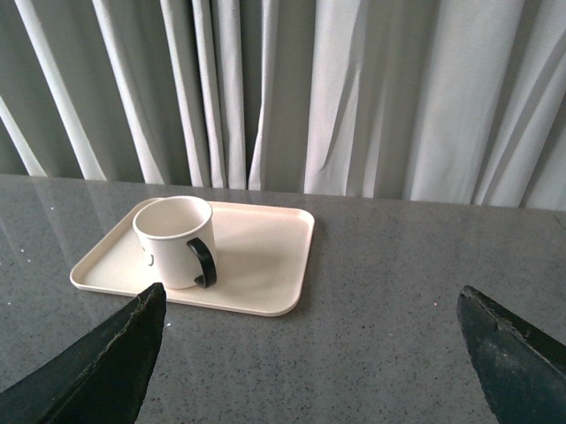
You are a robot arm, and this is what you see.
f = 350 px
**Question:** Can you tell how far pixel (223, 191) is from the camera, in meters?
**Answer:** around 0.675 m

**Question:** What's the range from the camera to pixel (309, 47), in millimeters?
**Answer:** around 529 mm

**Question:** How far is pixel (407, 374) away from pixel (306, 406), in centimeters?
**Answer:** around 10.4 cm

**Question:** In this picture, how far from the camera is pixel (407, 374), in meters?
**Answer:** around 0.339 m

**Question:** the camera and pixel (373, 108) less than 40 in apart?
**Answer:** yes

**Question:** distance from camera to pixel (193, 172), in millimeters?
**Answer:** around 677 mm

